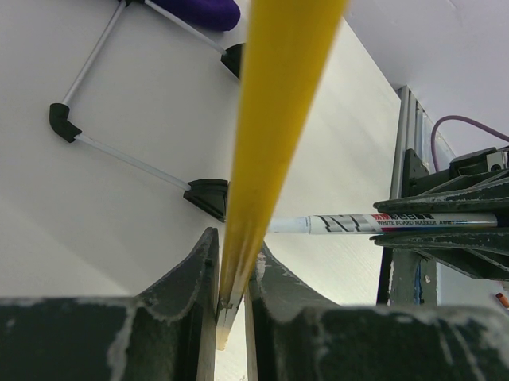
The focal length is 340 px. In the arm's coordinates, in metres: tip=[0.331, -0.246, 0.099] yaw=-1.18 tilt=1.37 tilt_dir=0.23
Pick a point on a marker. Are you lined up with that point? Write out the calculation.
Marker: at (385, 222)
Spot straight below the gripper: (141, 272)
Offset right in the image ≈ 0.068 m
Offset up in the image ≈ 0.010 m
Image right, in the arm's axes = (cos(yaw), sin(yaw)) = (cos(-1.18), sin(-1.18)) = (0.381, -0.925)
Image up, in the arm's axes = (-sin(yaw), cos(yaw)) = (0.925, 0.381)
Move = offset right · image right + offset up · image up = 0.068 · (0.381, -0.925) + 0.010 · (0.925, 0.381) = (0.035, -0.059) m
Goal = tip + move = (0.331, -0.246) + (0.035, -0.059) = (0.366, -0.305) m
Length of the move = √(0.035² + (-0.059)²) = 0.069 m
Lined up (within 0.02 m)? 0.069 ≥ 0.02, so no
